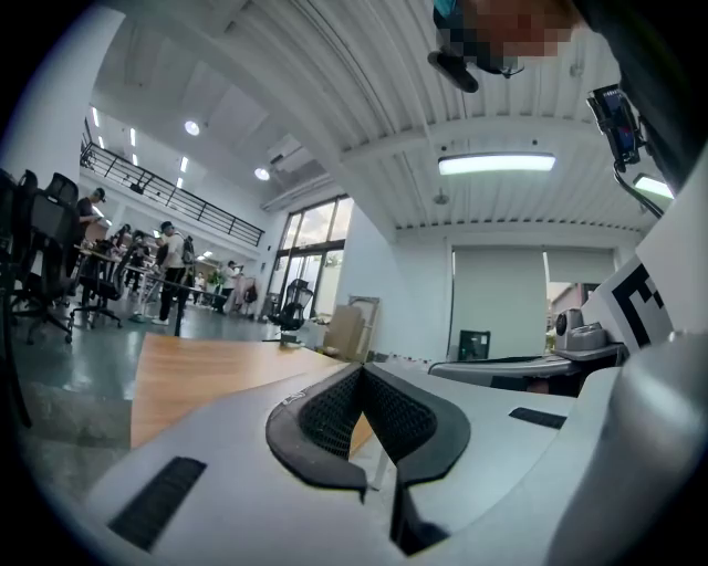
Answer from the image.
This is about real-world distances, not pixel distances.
* **straight-line distance point <221, 369> to point <395, 353>:** 265 cm
* **point <316, 299> camera depth:** 433 cm
* **more remote of point <227, 276> and point <221, 369>:** point <227, 276>
* **excess range of point <329, 325> relative to point <395, 353>:** 53 cm
